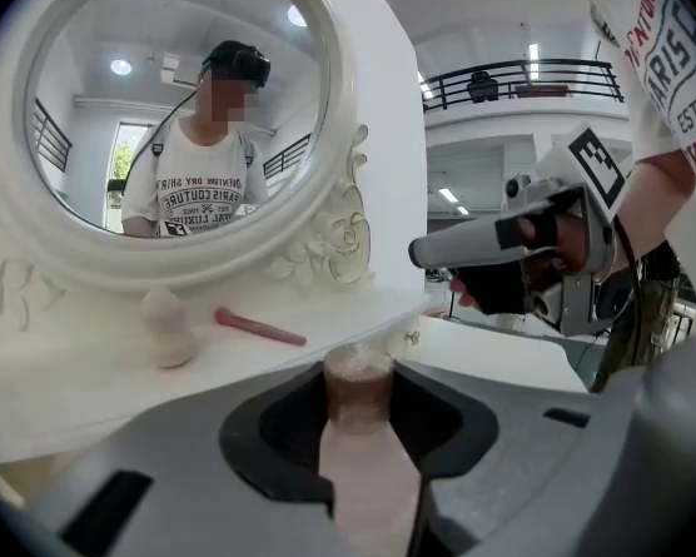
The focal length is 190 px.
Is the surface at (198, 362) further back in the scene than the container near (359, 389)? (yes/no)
yes
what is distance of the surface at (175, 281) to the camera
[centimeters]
14.5 cm
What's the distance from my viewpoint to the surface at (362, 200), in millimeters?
352 mm
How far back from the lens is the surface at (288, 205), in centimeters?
22.5 cm
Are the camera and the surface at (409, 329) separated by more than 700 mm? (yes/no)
no
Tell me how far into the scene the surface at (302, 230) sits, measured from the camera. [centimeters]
26.3 cm
